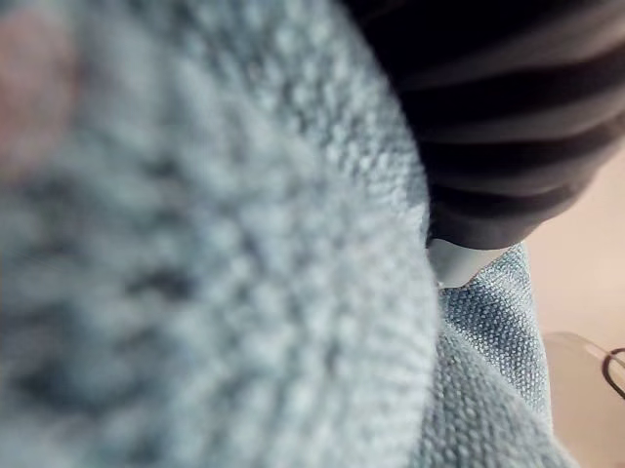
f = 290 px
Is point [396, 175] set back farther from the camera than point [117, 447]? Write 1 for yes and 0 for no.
1
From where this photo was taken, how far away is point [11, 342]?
3.7 cm.
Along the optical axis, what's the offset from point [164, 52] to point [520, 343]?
5.3 cm.
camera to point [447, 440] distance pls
6.8 cm.
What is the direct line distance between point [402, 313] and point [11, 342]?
6.5 cm.
